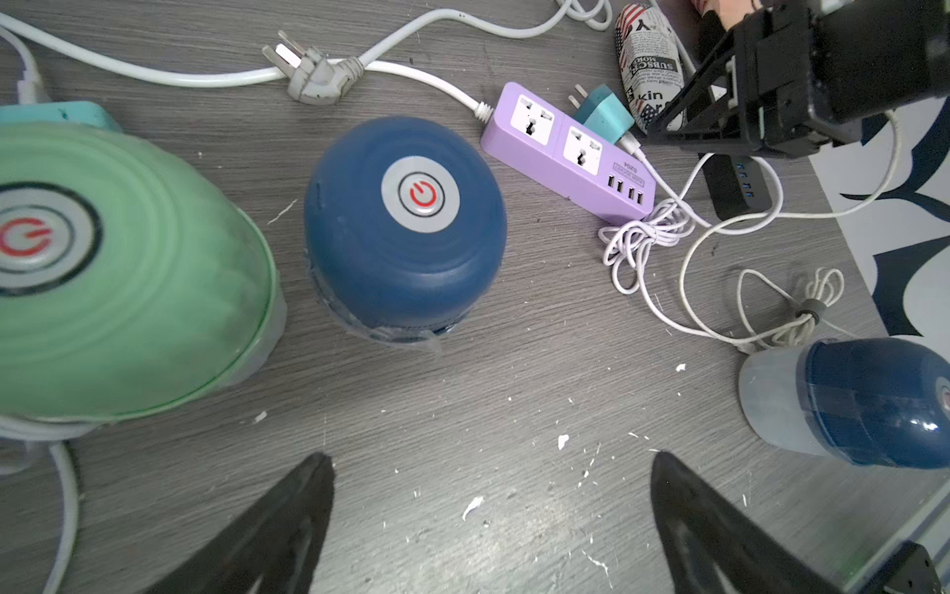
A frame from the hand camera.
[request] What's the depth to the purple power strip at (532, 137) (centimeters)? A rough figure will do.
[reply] ~26 cm
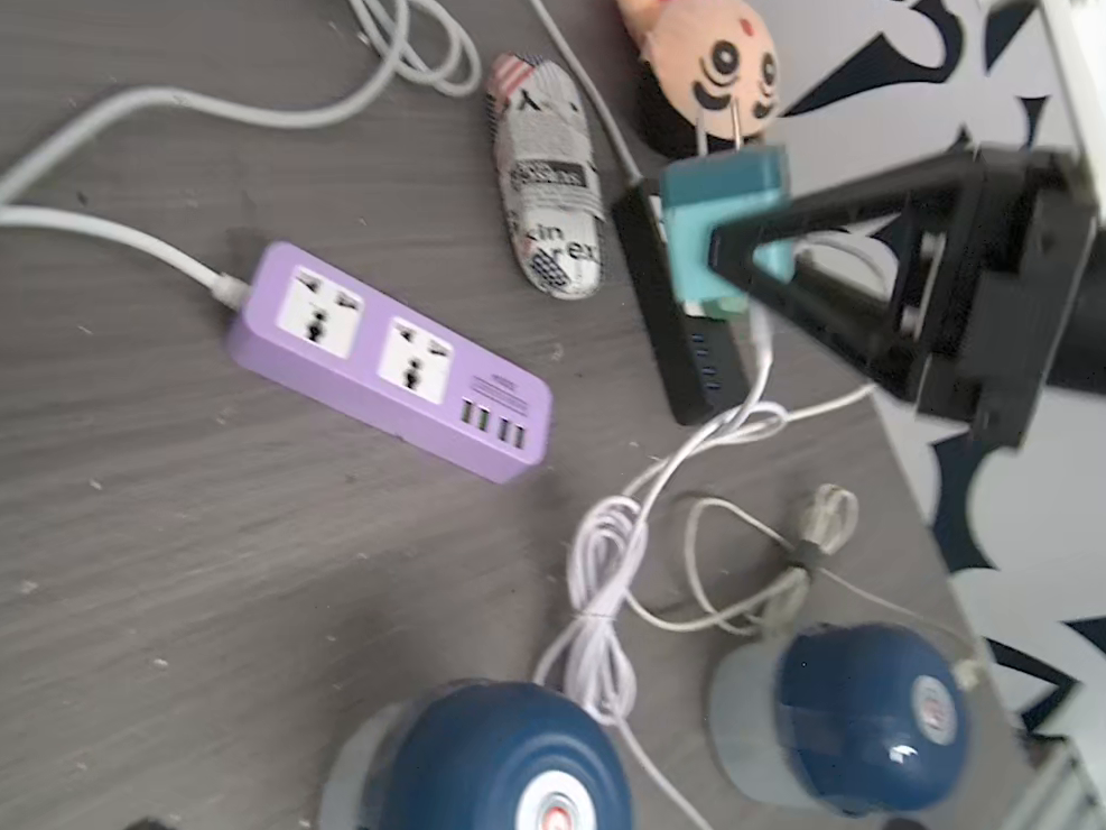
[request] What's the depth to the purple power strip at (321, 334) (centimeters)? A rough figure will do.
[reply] ~34 cm
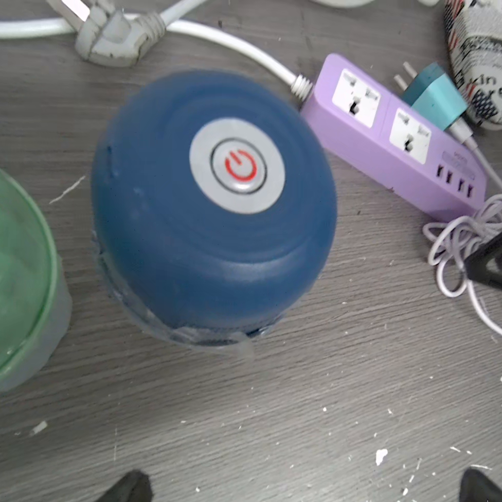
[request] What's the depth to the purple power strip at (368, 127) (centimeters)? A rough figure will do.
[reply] ~24 cm
